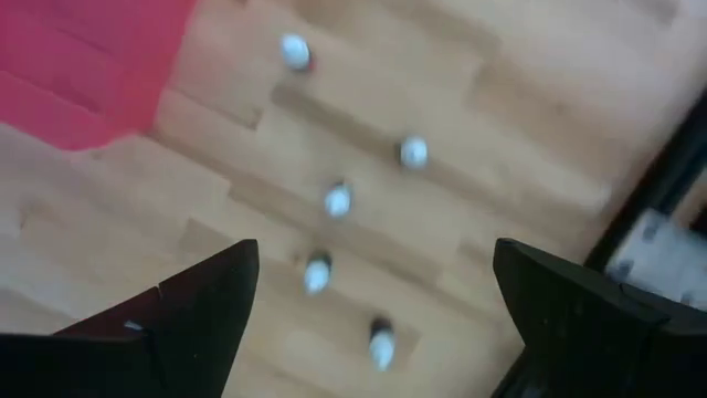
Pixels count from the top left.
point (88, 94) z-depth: 27 cm
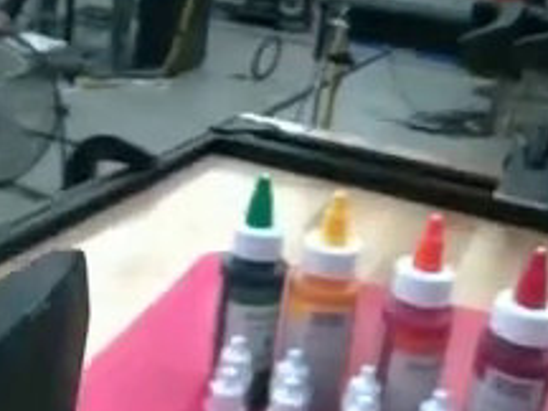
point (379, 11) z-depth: 111 cm
